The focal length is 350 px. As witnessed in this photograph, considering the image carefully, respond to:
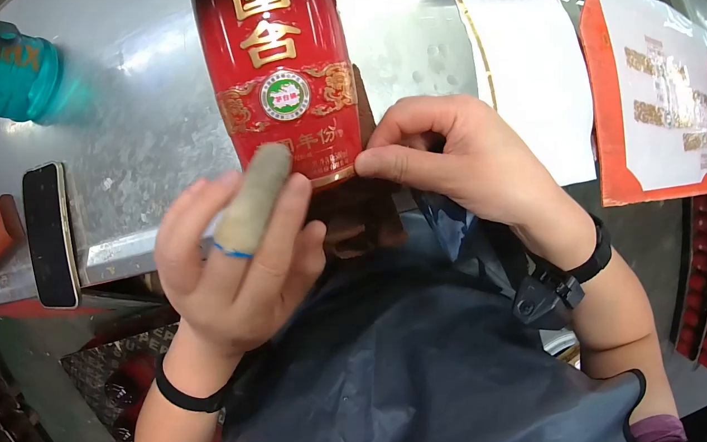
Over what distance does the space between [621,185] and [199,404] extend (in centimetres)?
48.5

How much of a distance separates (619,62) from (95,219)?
23.76 inches

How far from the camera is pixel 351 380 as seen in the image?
21.7cm

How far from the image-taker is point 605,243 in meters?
0.199

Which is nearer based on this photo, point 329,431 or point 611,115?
point 329,431

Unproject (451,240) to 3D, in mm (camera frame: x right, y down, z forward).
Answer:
(63, 13, 214)

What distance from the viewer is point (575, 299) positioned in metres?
0.206

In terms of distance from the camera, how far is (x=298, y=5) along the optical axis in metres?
0.145

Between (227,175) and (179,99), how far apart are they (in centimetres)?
16.1

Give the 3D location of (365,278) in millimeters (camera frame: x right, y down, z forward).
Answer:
(13, 59, 354)

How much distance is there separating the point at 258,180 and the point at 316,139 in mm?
39

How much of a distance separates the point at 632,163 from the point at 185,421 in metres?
0.543

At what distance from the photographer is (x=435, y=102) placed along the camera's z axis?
18.9 centimetres

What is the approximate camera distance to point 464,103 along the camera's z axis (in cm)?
18.5

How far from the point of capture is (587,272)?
20.1 cm

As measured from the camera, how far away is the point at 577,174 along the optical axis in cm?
29.0

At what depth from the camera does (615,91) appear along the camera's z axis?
0.945ft

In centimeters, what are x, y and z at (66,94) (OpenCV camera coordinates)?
(-30.1, -13.4, 25.0)

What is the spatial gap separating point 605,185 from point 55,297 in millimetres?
603
